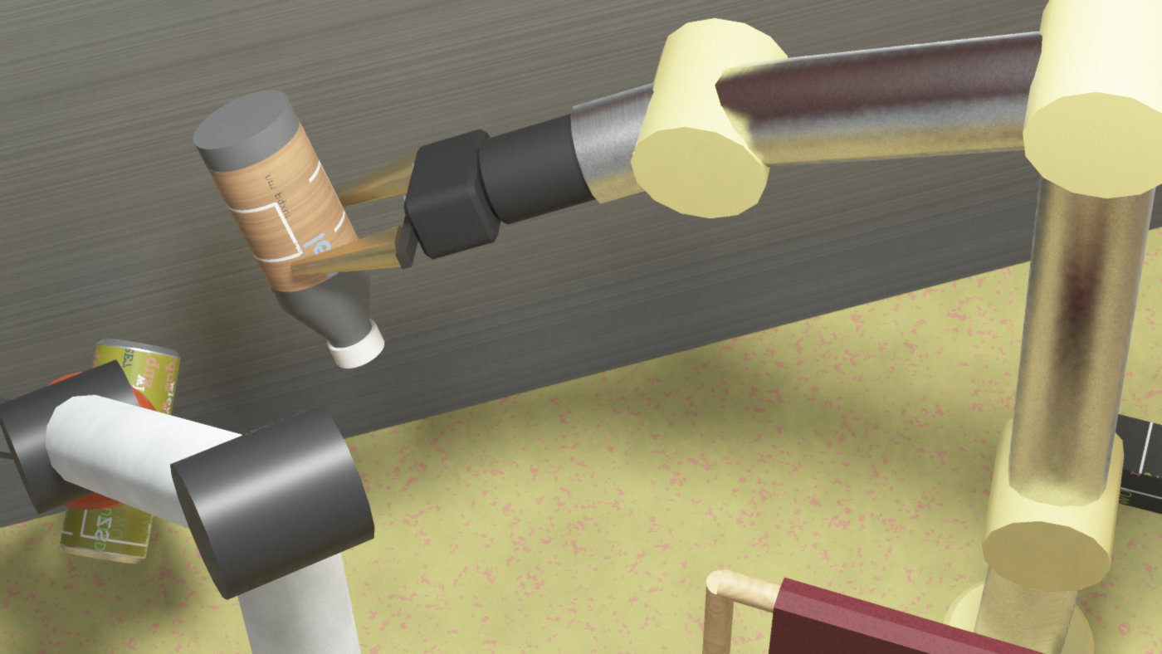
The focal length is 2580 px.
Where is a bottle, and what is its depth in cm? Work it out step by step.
Pixel: (289, 217)
Edges: (231, 101), (363, 363)
Size in the image = √((363 - 231)² + (363 - 101)²) = 293 px
Physical size ≈ 16.7 cm
Distance = focal length × physical size / size in the image = 2580 × 16.7 / 293 = 147.1 cm
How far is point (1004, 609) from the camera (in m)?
1.526
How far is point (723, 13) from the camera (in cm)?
158.6
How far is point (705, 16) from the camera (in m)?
1.583
